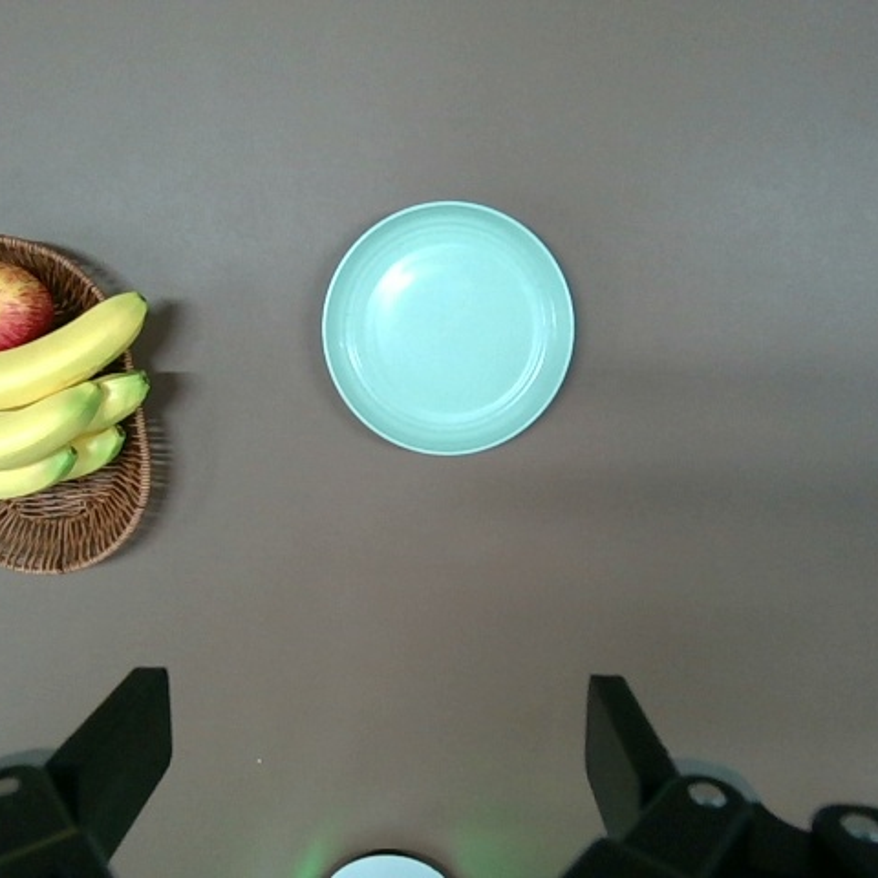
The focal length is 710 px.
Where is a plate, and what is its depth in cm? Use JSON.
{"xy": [449, 328], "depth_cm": 57.6}
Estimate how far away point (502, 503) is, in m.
0.613
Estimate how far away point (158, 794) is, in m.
0.688
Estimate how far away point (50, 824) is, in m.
0.097
